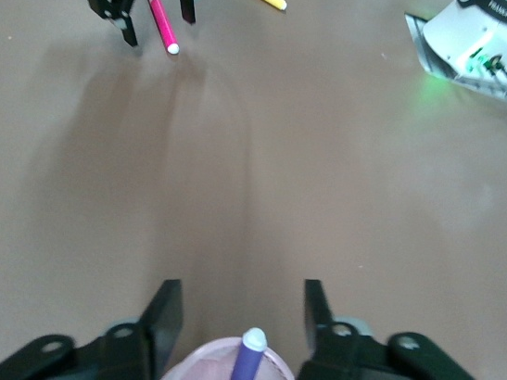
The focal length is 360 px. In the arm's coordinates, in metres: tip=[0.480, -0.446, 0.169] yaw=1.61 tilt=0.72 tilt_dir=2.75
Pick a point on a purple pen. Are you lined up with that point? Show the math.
Purple pen: at (247, 356)
Going straight down, the gripper lands at: (182, 339)
Offset right in the image: about 0.013 m
Offset up in the image: about -0.023 m
Image right, in the arm's axes = (cos(yaw), sin(yaw)) = (cos(1.61), sin(1.61)) = (-0.039, 0.999)
Image up, in the arm's axes = (-sin(yaw), cos(yaw)) = (-0.999, -0.039)
Move = offset right * image right + offset up * image up = 0.013 * (-0.039, 0.999) + (-0.023) * (-0.999, -0.039) = (0.022, 0.014) m
Target = tip + move = (0.480, -0.446) + (0.022, 0.014) = (0.502, -0.432) m
Length of the move = sqrt(0.022^2 + 0.014^2) = 0.026 m
Lined up (within 0.02 m)? 0.026 >= 0.02, so no
